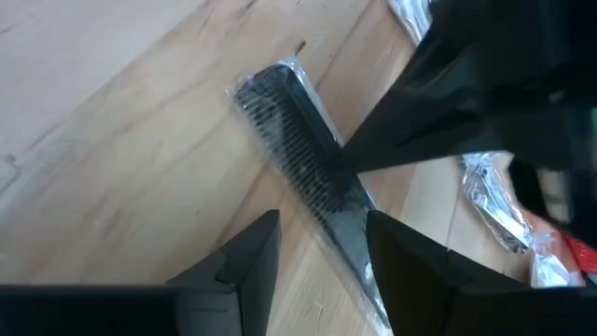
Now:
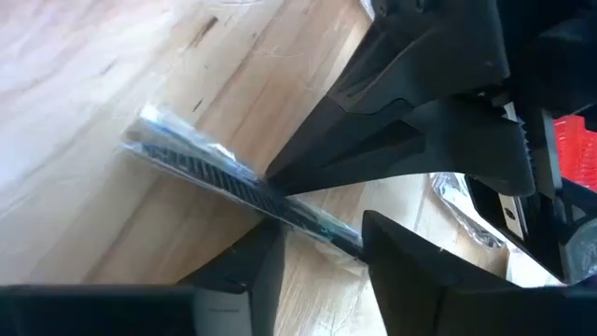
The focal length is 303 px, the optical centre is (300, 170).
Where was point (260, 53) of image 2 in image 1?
[334, 71]
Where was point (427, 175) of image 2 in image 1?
[460, 183]
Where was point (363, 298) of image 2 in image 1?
hidden
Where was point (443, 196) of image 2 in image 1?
[474, 201]
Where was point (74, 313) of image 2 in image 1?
on the gripper
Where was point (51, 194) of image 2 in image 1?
[199, 169]
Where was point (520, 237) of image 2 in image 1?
moved
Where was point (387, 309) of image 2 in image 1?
on the gripper
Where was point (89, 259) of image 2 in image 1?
[221, 221]
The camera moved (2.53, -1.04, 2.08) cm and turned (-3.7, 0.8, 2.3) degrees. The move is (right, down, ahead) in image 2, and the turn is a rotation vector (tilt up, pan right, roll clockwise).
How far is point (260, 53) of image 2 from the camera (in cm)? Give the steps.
Same point in image 1: (334, 71)
Lens distortion: small
With the camera's turn undone = (334, 71) rotated by (3.7, -0.8, -2.3) degrees = (326, 48)
Disparity in x = 326 - 260 = 66 px
Pixels from centre = 326 - 300 = 26 px
Depth = (focal length * move right - pixels from centre * move ahead) / disparity = (303 * 2.53 - 26 * 2.08) / 66 = (766.59 - 54.08) / 66 = 712.51 / 66 = 10.8 cm
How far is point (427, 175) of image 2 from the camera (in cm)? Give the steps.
Same point in image 1: (460, 183)
Lens distortion: small
With the camera's turn undone = (460, 183) rotated by (3.7, -0.8, -2.3) degrees = (455, 157)
Disparity in x = 455 - 427 = 28 px
Pixels from centre = 455 - 300 = 155 px
Depth = (focal length * move right - pixels from centre * move ahead) / disparity = (303 * 2.53 - 155 * 2.08) / 28 = (766.59 - 322.4) / 28 = 444.19 / 28 = 15.9 cm
